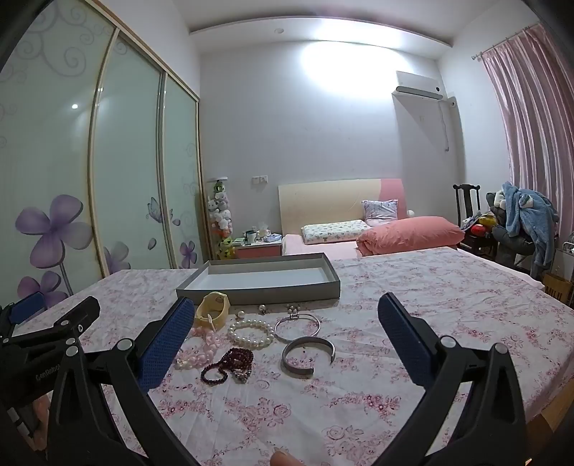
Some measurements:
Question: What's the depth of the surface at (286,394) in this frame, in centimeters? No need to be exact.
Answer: 19 cm

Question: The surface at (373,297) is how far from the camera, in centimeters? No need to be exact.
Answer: 38 cm

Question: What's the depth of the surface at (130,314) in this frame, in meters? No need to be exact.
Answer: 0.35 m

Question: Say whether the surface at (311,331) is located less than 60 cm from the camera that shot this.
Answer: yes

